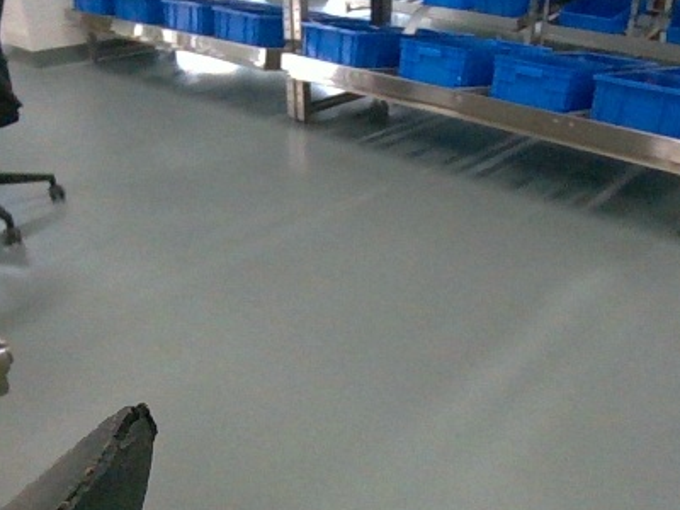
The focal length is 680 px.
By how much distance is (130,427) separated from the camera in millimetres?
90

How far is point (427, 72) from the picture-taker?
2757 mm

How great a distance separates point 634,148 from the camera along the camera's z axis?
7.330 feet

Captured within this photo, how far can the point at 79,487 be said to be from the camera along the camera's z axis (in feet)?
0.26

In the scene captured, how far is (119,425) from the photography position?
91 millimetres

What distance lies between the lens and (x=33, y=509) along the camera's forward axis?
75 mm

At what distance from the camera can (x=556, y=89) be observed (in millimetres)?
2403

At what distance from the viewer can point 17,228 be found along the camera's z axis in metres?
2.40
